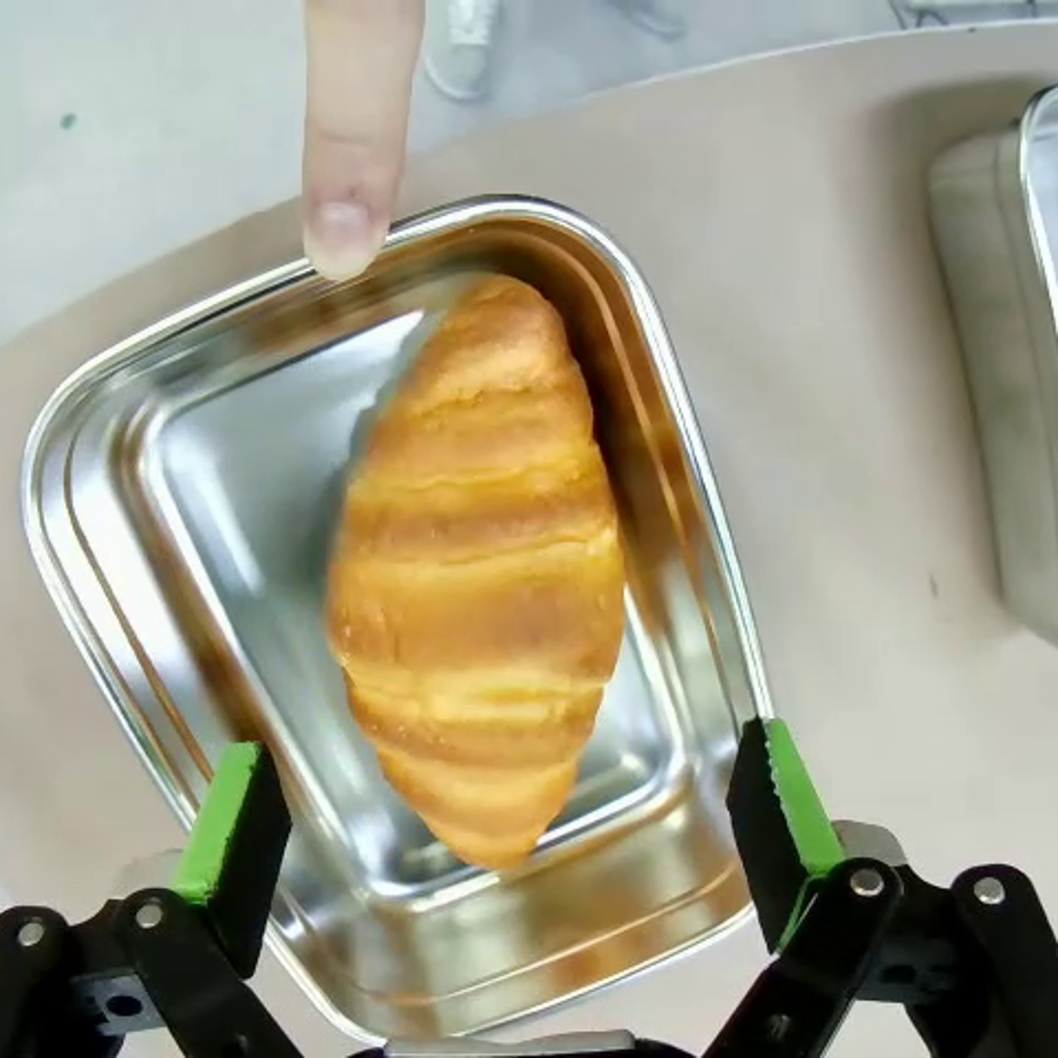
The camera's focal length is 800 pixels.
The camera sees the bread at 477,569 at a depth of 16.2 cm.
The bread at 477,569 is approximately 6.4 cm in width.
